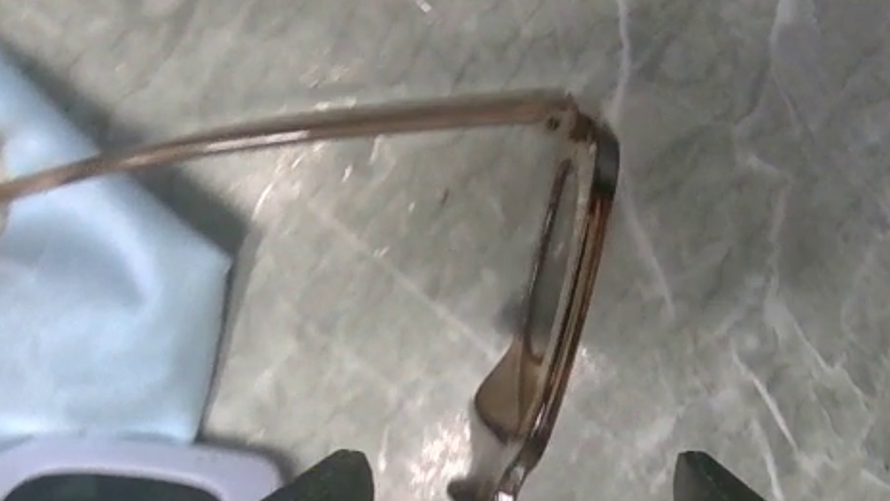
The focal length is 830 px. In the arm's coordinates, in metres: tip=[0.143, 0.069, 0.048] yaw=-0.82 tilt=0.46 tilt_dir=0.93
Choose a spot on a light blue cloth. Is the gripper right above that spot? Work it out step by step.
Light blue cloth: at (62, 346)
Going straight down, the gripper lands at: (539, 370)
Error right in the image: about -0.097 m
Error up in the image: about 0.011 m
Image right, in the arm's axes = (cos(yaw), sin(yaw)) = (cos(-0.82), sin(-0.82)) = (0.682, -0.731)
Image up, in the arm's axes = (-sin(yaw), cos(yaw)) = (0.731, 0.682)
Move = error right * image right + error up * image up = -0.097 * (0.682, -0.731) + 0.011 * (0.731, 0.682) = (-0.058, 0.078) m
Target = tip + move = (0.143, 0.069) + (-0.058, 0.078) = (0.085, 0.147) m
Distance to move = sqrt((-0.058)^2 + 0.078^2) = 0.097 m
Lined up (within 0.02 m)? 0.097 >= 0.02, so no
